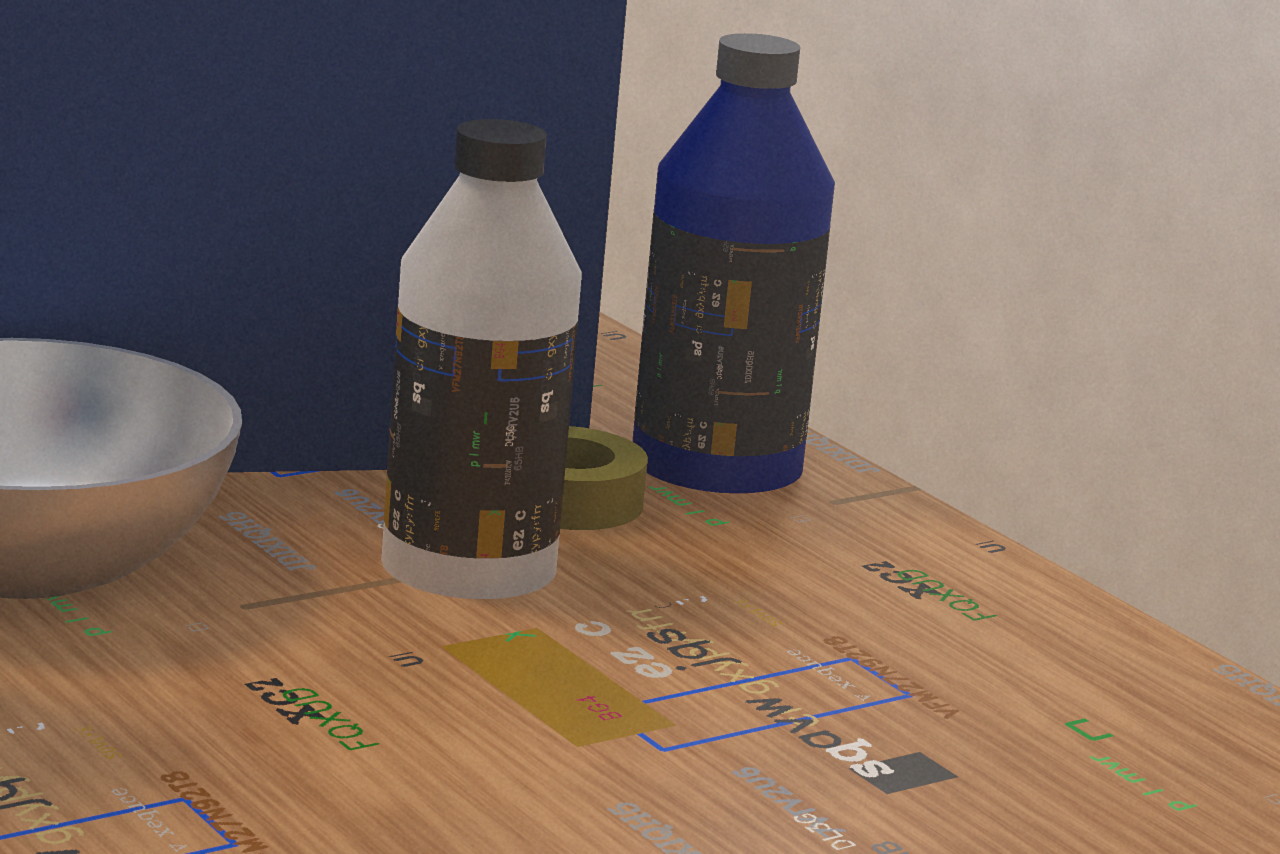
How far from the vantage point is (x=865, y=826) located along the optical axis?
1.007m

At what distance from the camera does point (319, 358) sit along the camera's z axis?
4.019ft

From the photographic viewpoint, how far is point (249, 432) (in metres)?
1.228

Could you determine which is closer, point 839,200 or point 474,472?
point 474,472

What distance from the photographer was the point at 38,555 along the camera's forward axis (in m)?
1.070

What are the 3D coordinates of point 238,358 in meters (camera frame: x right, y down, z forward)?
(-0.146, -0.025, 1.217)

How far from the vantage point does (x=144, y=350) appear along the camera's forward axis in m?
1.206

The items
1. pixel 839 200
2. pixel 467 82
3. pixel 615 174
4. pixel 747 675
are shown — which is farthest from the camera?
pixel 615 174

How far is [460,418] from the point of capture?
1.120 metres

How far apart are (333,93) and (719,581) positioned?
22.1 cm

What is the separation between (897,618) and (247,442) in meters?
0.251

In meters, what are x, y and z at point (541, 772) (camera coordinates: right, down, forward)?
(-0.030, 0.105, 1.022)

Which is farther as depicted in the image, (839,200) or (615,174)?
(615,174)

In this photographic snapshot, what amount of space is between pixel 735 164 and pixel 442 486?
0.584 feet

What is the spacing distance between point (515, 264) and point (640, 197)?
726mm

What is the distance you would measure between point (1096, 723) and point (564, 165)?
0.292 metres

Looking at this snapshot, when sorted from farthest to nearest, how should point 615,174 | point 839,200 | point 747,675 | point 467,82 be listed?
point 615,174 > point 839,200 > point 467,82 > point 747,675

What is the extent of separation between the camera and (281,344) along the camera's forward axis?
121.9 centimetres

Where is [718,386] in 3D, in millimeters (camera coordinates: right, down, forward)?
(29, -15, 1241)

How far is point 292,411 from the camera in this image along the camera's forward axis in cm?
123.0

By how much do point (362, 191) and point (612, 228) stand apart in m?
0.655

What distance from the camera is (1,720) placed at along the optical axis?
1023 mm

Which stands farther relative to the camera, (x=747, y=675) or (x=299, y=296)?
(x=299, y=296)
